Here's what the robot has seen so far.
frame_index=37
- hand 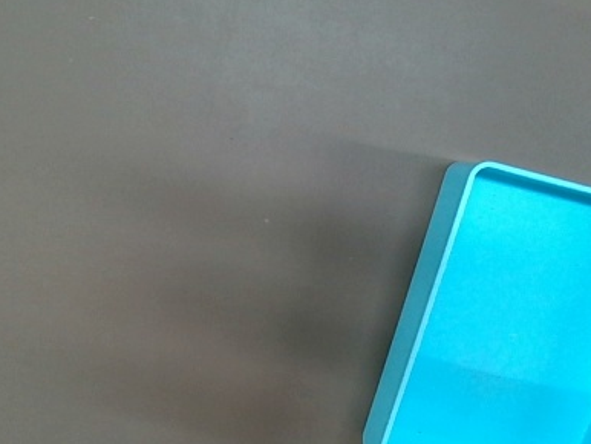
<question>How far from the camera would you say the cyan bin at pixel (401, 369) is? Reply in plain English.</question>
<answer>In camera coordinates, the cyan bin at pixel (401, 369) has a depth of 494 millimeters.</answer>
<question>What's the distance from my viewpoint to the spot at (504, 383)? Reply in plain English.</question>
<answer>From where the picture was taken, the spot at (504, 383) is about 593 millimeters away.</answer>
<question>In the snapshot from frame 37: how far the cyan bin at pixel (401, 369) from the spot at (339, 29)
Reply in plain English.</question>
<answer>From the cyan bin at pixel (401, 369) to the spot at (339, 29) it is 297 millimeters.</answer>
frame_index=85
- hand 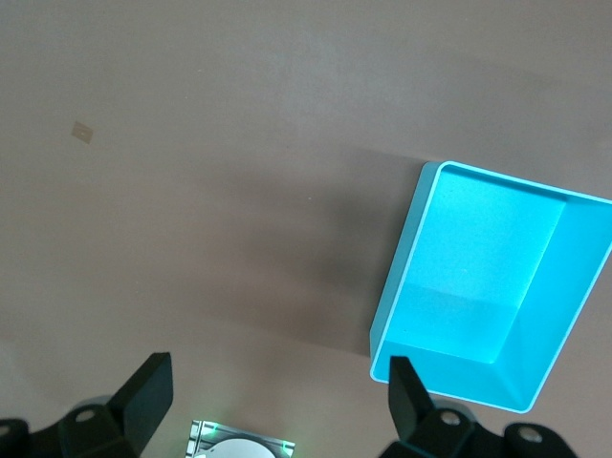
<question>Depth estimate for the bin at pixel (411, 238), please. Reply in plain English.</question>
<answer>Looking through the camera, the bin at pixel (411, 238) is about 480 millimeters away.</answer>
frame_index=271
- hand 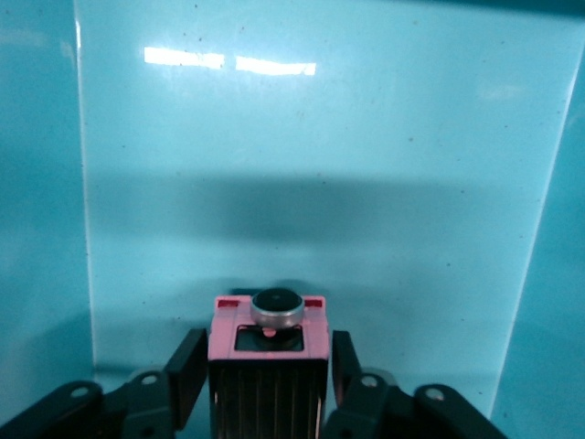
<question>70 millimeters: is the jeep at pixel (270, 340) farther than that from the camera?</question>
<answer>Yes.</answer>
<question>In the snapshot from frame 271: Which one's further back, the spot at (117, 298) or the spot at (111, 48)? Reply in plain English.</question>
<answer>Seen from the camera, of the spot at (117, 298) and the spot at (111, 48) the further one is the spot at (117, 298).</answer>
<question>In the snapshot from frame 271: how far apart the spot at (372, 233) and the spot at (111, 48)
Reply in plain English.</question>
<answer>The direct distance between the spot at (372, 233) and the spot at (111, 48) works out to 138 millimeters.</answer>
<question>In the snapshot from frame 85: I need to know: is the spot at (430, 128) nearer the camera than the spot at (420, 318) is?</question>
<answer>Yes.</answer>
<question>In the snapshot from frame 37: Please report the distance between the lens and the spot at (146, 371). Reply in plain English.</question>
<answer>The z-distance from the camera to the spot at (146, 371) is 592 millimeters.</answer>
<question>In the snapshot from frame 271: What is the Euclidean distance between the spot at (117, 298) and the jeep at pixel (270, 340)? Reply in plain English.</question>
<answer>In the real scene, the spot at (117, 298) and the jeep at pixel (270, 340) are separated by 85 millimeters, point to point.</answer>
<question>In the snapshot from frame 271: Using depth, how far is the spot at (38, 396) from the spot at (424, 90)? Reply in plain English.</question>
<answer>The distance of the spot at (38, 396) from the spot at (424, 90) is about 207 millimeters.</answer>
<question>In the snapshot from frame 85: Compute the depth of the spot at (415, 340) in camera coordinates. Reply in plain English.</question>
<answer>The spot at (415, 340) sits 613 millimeters from the camera.</answer>
